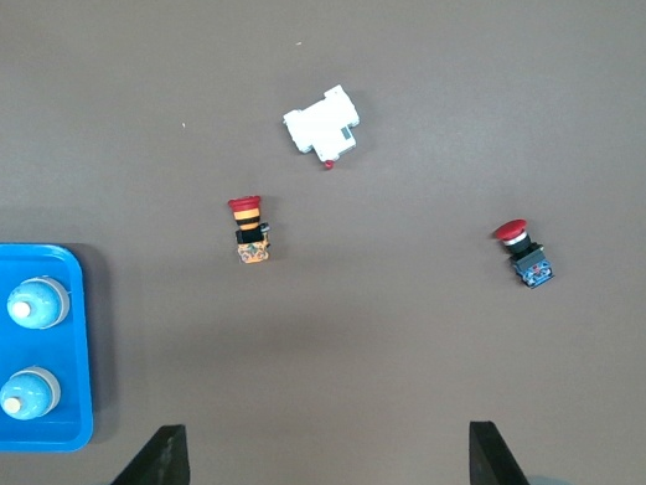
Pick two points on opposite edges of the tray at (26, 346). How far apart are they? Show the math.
Actual size: about 26.4 cm
Edge pixels: (26, 244), (26, 450)
Apparent size = 450 - 244 = 206 px
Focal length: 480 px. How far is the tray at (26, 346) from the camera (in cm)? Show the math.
Depth = focal length * actual size / apparent size = 480 * 26.4 / 206 = 61.5 cm
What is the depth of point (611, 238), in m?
0.580
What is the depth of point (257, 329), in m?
0.605
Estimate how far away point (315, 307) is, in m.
0.599
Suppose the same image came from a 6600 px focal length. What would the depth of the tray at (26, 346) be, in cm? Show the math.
Depth = focal length * actual size / apparent size = 6600 * 26.4 / 206 = 845.8 cm
